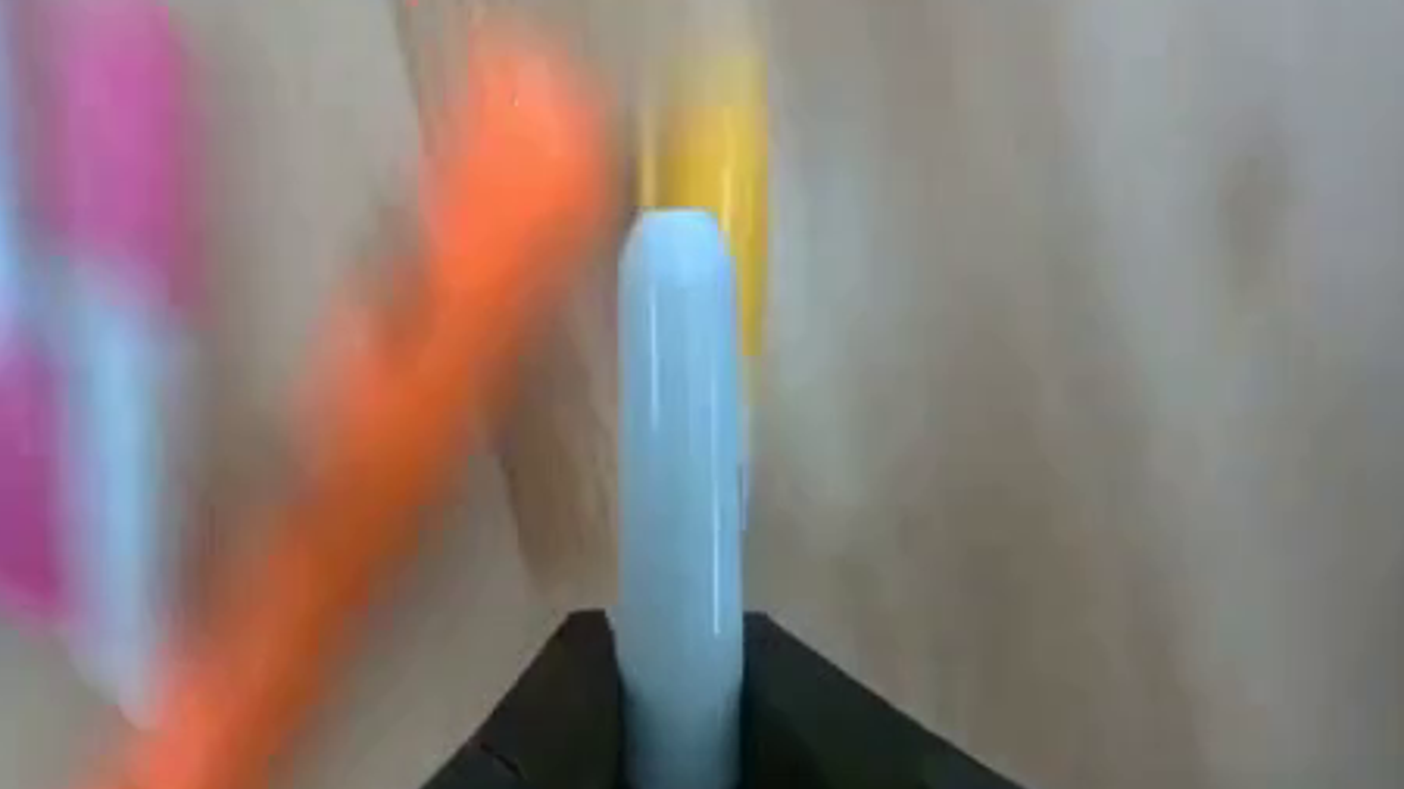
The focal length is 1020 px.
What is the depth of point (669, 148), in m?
0.130
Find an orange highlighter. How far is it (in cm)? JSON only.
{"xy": [516, 176], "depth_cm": 12.2}
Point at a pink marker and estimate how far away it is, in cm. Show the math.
Pixel: (113, 57)
Edges: (64, 337), (189, 331)
Span in pixels = √((189 − 64)² + (337 − 331)²) = 125 px
Real span ≈ 1.5 cm
Depth = focal length × real span ÷ span in pixels = 1020 × 1.5 ÷ 125 = 12.2 cm
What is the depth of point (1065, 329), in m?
0.132
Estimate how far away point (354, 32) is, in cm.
13.0
